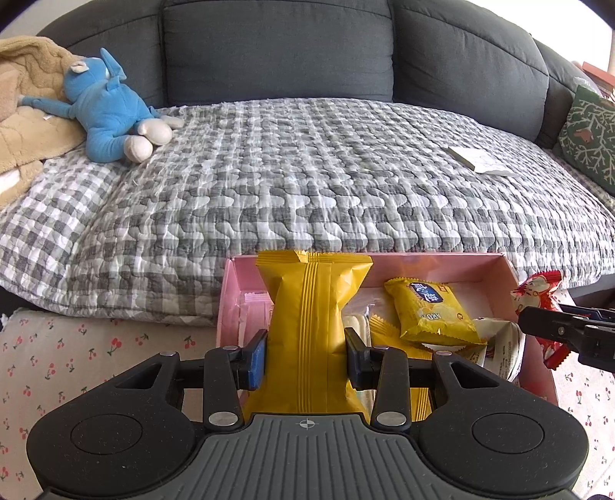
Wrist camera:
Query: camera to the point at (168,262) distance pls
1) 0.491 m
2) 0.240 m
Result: 2) 0.240 m
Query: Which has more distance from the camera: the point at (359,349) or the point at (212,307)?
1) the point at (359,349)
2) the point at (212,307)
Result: 2) the point at (212,307)
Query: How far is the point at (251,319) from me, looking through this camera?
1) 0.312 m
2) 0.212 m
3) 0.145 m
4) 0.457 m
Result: 2) 0.212 m
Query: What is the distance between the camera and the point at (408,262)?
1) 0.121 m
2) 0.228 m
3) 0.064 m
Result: 2) 0.228 m
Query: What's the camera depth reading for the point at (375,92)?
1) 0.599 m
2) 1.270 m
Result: 1) 0.599 m
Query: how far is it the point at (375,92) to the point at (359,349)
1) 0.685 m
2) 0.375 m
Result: 1) 0.685 m
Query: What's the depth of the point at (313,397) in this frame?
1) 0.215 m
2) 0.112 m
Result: 2) 0.112 m
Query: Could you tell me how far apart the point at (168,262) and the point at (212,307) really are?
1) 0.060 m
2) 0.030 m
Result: 1) 0.060 m
